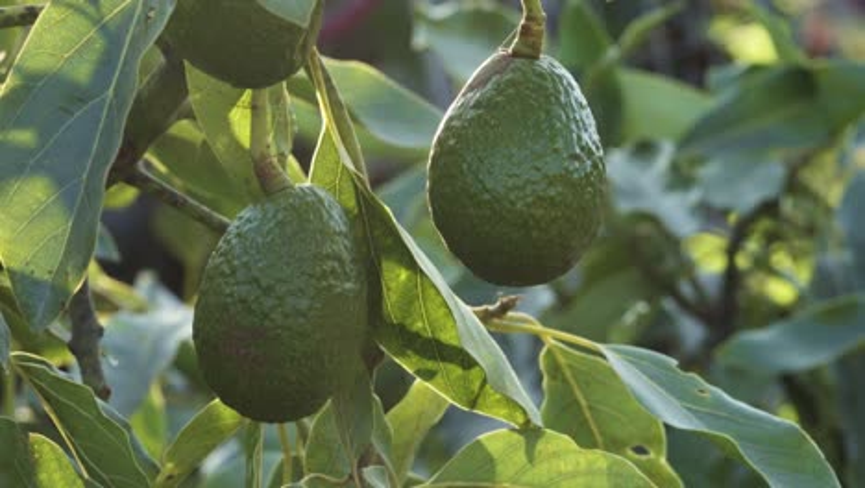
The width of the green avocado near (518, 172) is 73 millimeters.
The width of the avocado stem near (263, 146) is 9 millimeters.
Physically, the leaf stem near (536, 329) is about 55 millimeters in length.
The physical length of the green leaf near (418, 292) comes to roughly 171 millimeters.
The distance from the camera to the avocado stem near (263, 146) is 1141 millimeters.
